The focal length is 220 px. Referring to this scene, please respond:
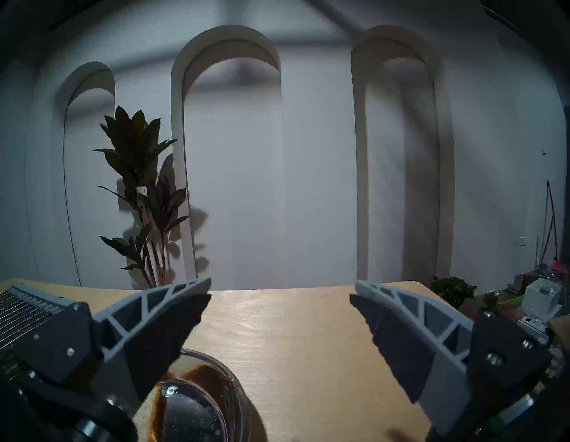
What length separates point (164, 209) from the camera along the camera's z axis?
4.834 feet

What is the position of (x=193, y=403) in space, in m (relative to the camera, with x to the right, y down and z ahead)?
(-0.089, 0.182, 0.187)

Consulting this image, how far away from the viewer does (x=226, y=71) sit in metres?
1.584

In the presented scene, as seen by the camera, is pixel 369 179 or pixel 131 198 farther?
pixel 369 179

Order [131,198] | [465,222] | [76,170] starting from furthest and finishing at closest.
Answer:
[76,170]
[465,222]
[131,198]

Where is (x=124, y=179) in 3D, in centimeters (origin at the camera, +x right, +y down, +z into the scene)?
(-100.5, -26.9, 127.7)

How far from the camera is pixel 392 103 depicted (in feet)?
5.291

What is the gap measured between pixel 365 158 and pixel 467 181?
818mm

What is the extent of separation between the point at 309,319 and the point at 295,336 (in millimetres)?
46

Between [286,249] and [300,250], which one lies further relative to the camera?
[286,249]

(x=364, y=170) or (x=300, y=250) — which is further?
(x=364, y=170)

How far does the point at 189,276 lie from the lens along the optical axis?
165.6cm

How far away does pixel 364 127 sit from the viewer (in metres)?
1.640

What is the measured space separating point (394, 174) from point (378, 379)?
5.796 feet

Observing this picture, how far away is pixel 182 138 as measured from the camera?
1.631 m

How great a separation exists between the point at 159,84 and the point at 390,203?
1.994 m

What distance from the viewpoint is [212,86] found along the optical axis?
1.602 meters

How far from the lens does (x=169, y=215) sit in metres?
1.485

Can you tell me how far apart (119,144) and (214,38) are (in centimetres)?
110.2

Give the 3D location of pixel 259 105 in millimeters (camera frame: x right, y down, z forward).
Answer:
(-179, -897, 1622)

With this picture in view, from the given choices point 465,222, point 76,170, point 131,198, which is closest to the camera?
point 131,198

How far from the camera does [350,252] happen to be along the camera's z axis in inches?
62.17

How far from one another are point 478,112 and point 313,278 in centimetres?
188.1
